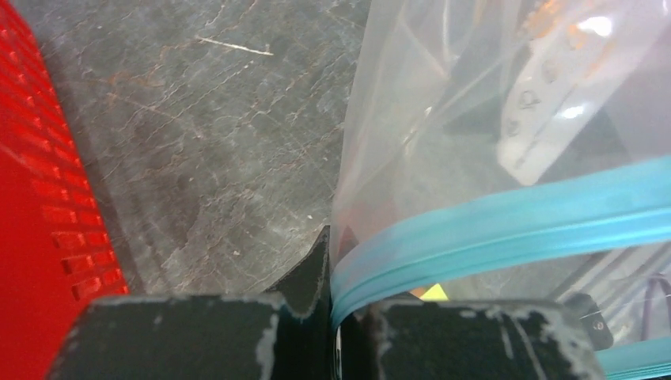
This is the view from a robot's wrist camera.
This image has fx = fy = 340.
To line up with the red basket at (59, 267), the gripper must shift left.
